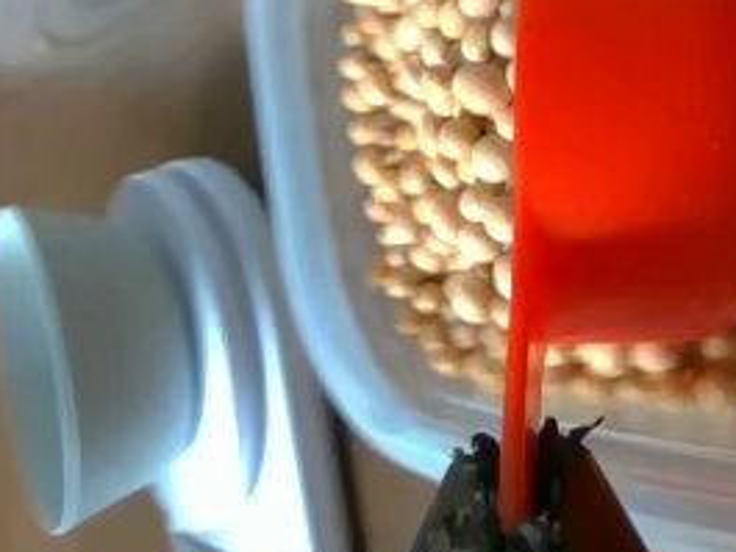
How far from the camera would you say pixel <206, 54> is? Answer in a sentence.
It's roughly 38.7 cm from the lens.
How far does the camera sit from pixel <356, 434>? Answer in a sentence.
I'd say 32.4 cm.
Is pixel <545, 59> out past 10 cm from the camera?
Nope
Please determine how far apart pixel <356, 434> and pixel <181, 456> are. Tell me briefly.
Straight line: 6.9 cm.
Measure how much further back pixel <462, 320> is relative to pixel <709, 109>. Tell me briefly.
7.0 cm behind.
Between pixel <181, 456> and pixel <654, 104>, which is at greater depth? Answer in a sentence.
I'd go with pixel <181, 456>.
